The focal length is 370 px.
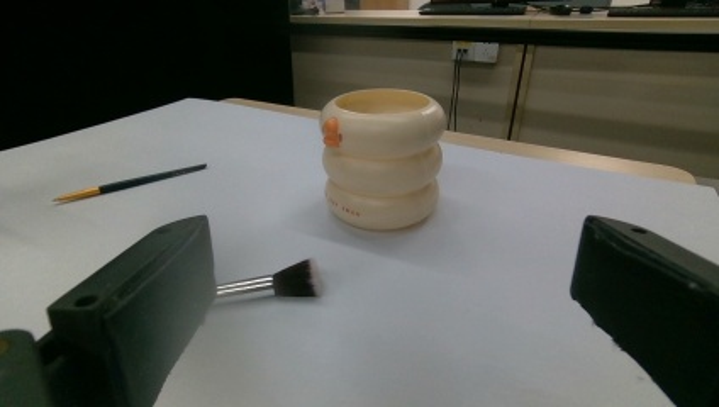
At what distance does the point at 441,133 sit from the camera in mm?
283

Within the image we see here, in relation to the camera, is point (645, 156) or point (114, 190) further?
point (645, 156)

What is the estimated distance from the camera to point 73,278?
0.265m

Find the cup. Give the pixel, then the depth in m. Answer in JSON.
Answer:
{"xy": [384, 158], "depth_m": 0.271}

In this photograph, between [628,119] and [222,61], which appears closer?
[222,61]

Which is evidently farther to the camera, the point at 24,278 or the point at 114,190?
the point at 114,190

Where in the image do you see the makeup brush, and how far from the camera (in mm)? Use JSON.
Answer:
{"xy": [272, 282], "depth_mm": 240}

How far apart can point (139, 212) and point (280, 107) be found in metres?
0.420

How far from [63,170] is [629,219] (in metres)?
0.596

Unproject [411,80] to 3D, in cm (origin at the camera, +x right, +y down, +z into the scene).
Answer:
(22.7, -52.7, 157.7)

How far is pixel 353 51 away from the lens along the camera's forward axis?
5.382 ft

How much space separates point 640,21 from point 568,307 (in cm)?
108.6

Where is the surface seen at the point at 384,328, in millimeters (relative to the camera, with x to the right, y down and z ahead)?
(15, 75, 221)

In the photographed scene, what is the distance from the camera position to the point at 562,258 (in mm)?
270

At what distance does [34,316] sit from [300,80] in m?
1.744

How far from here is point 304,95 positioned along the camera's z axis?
1868 mm

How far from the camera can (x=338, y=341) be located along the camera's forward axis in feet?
0.698

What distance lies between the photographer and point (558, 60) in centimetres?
130.7

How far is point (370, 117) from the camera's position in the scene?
0.264 metres
